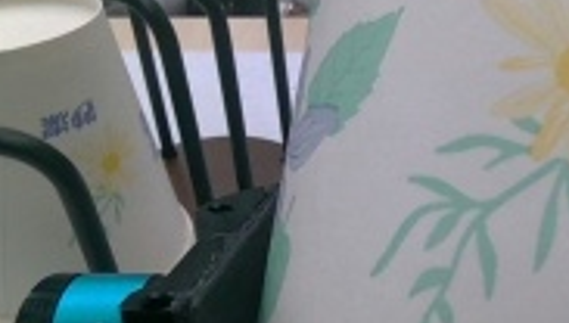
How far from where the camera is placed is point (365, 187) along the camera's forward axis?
71 millimetres

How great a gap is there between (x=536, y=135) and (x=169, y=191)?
0.18m

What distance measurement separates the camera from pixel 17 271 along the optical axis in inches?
7.96

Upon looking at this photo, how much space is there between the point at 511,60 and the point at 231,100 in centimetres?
20.2

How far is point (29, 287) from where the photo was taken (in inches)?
8.01

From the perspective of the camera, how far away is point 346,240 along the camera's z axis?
71 millimetres

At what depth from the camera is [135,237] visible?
8.30 inches

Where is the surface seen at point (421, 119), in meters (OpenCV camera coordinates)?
(0.014, -0.004, 0.070)

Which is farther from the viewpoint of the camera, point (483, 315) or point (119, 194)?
point (119, 194)

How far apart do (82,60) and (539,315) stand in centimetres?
15.8

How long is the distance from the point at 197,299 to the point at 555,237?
0.126ft

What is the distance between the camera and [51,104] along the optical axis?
18.8 cm

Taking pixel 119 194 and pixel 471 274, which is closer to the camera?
pixel 471 274

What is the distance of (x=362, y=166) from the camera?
72 millimetres

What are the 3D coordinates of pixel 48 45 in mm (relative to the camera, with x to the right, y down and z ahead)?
(-57, -28, 186)

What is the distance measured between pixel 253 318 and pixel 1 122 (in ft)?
0.40

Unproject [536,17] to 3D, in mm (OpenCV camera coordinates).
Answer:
(26, -15, 67)

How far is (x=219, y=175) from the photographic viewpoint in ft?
1.15

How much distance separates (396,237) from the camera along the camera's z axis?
0.221ft
